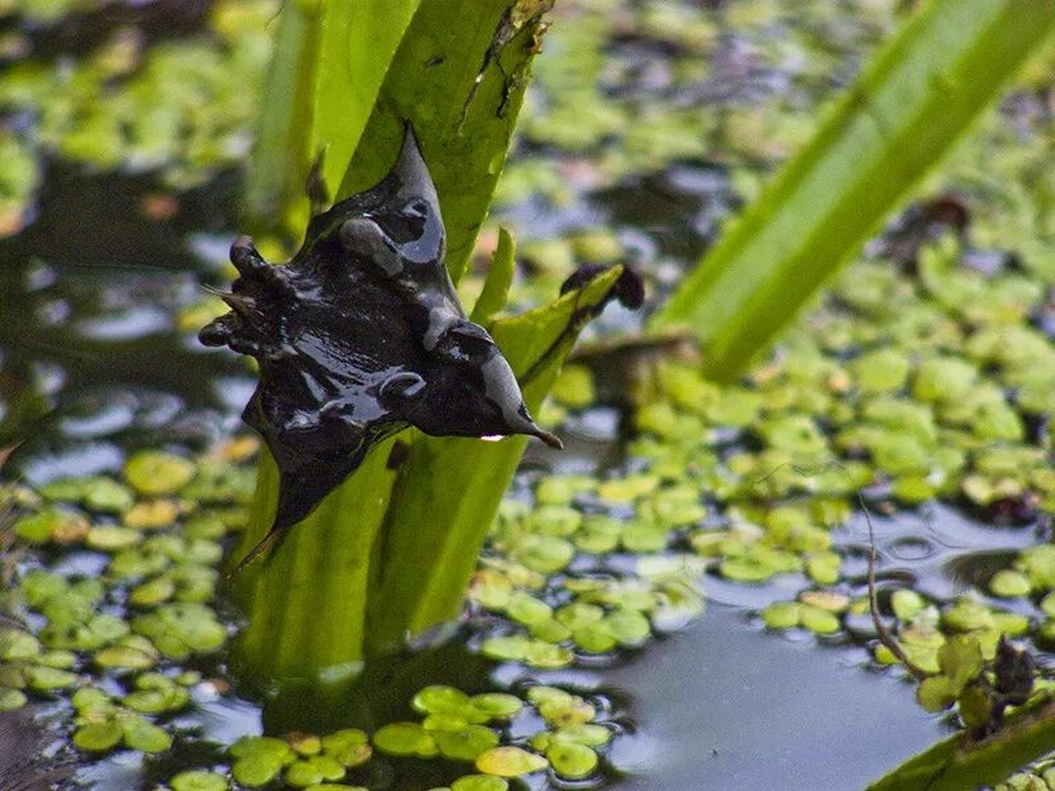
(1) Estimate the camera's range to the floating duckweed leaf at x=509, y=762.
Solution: 208 mm
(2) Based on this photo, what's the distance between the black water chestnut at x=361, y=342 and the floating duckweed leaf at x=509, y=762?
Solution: 51 mm
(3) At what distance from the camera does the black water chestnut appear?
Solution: 179 mm
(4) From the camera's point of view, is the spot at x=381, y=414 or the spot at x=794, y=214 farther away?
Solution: The spot at x=794, y=214
